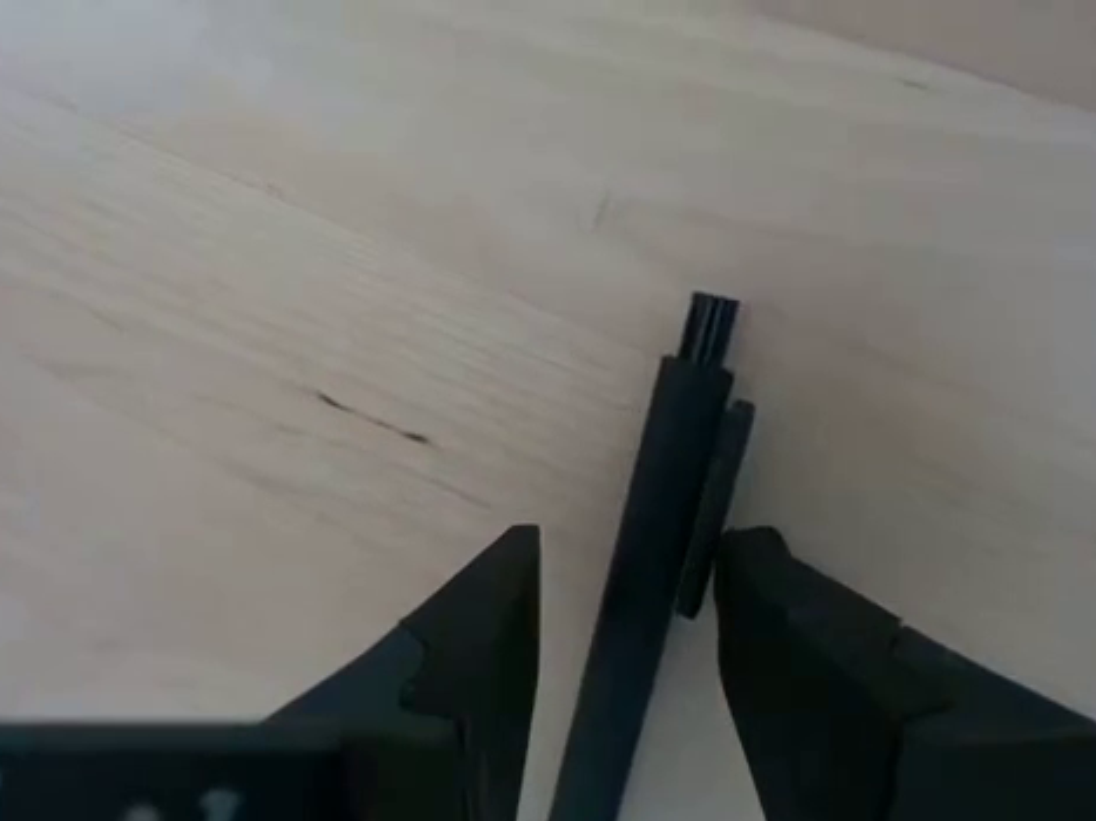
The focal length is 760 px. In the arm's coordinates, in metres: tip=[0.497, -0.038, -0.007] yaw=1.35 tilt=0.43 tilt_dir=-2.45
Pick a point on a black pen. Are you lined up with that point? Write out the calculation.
Black pen: at (653, 528)
Going straight down, the gripper lands at: (643, 550)
Offset right in the image ≈ 0.003 m
Offset up in the image ≈ 0.005 m
Image right, in the arm's axes = (cos(yaw), sin(yaw)) = (cos(1.35), sin(1.35)) = (0.219, 0.976)
Image up, in the arm's axes = (-sin(yaw), cos(yaw)) = (-0.976, 0.219)
Move = offset right × image right + offset up × image up = 0.003 × (0.219, 0.976) + 0.005 × (-0.976, 0.219) = (-0.004, 0.004) m
New position = tip + move = (0.497, -0.038) + (-0.004, 0.004) = (0.493, -0.034) m
Length of the move = √((-0.004)² + 0.004²) = 0.006 m
Lined up (within 0.02 m)? 0.006 < 0.02, so yes
